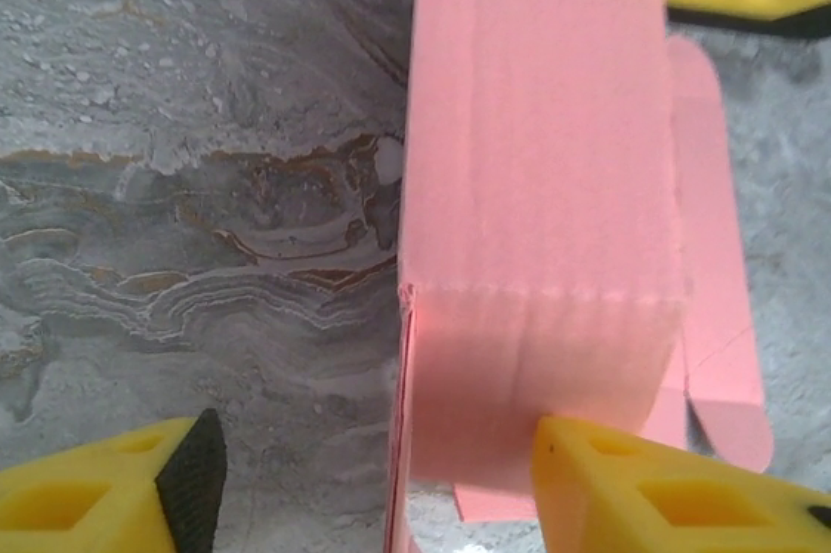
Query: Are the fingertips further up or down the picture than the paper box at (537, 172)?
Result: down
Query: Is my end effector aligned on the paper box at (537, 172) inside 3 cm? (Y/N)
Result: N
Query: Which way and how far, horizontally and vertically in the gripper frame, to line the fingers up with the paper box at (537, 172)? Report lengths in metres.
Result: 0.02 m to the right, 0.04 m up
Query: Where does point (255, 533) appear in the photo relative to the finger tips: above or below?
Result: below
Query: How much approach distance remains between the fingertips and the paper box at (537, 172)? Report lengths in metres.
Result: 0.01 m
